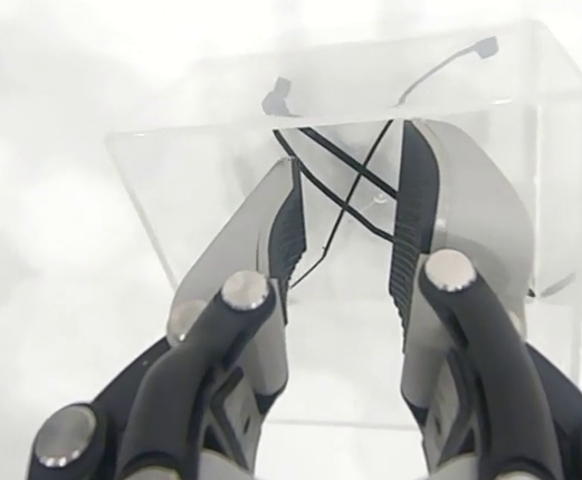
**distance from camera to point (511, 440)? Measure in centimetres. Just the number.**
6.6

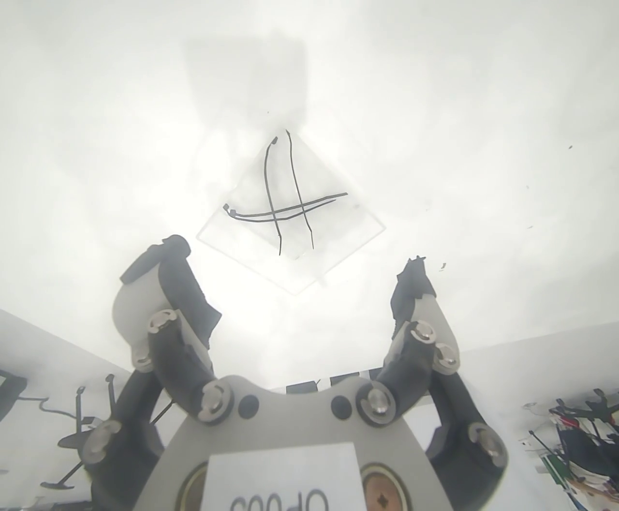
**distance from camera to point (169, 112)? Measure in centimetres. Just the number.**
14.2

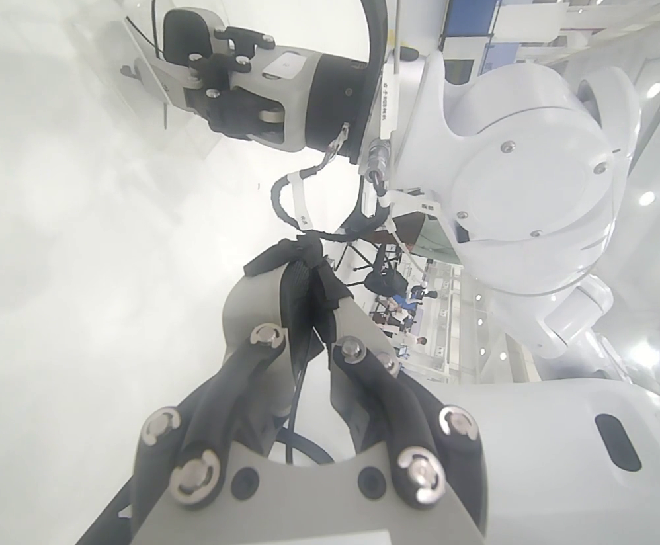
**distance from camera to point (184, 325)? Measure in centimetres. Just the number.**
31.4

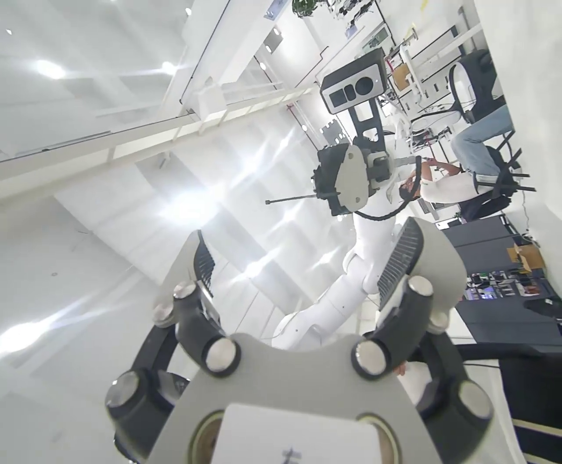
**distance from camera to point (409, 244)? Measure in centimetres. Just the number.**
8.7

